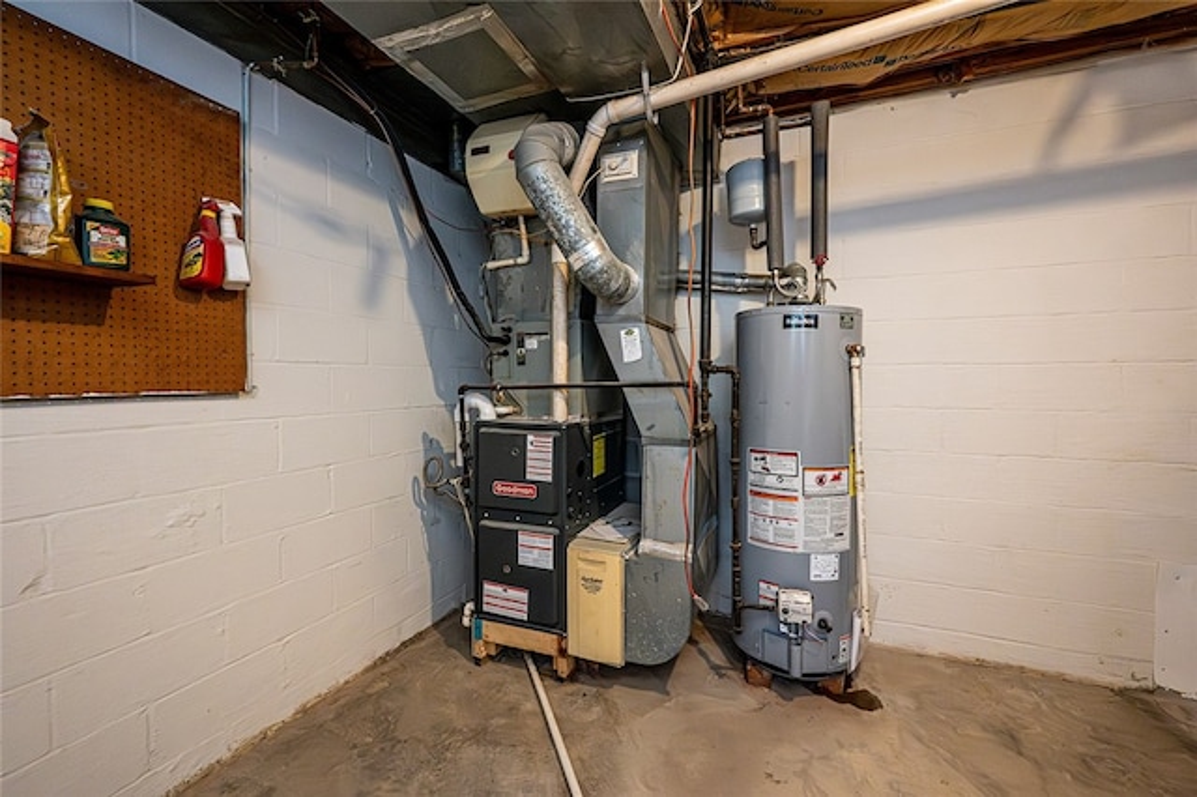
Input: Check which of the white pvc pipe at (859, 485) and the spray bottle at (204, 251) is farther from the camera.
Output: The white pvc pipe
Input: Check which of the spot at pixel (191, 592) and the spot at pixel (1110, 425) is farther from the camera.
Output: The spot at pixel (1110, 425)
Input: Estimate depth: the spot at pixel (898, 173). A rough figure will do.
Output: 8 ft
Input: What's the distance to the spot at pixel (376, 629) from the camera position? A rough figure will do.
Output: 8 ft
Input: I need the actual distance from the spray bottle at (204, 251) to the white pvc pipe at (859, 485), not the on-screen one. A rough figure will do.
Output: 8 ft
